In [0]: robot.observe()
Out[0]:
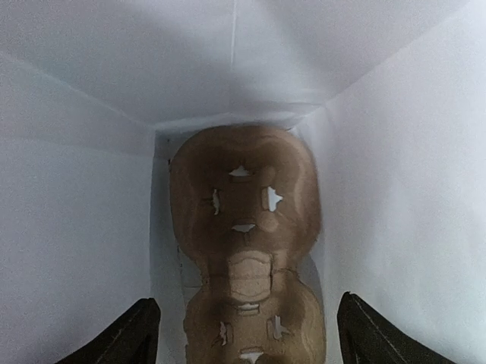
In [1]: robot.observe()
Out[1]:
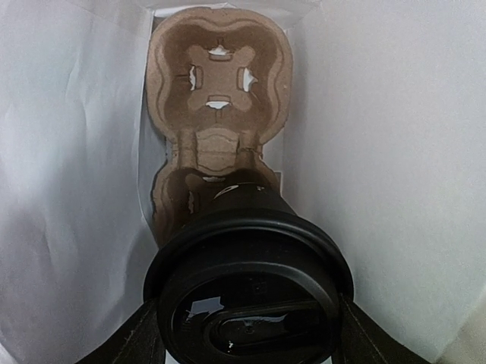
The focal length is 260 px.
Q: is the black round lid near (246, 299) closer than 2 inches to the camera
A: No.
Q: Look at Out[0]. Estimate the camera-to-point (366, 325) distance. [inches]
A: 2.8 inches.
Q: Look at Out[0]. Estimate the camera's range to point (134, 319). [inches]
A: 3.0 inches.
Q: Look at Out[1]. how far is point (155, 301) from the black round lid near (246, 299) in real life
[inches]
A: 1.4 inches.
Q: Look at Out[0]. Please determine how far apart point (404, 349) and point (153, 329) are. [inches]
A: 3.7 inches.
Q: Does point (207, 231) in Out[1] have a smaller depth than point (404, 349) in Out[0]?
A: No.
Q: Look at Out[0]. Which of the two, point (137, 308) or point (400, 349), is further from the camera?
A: Point (137, 308).
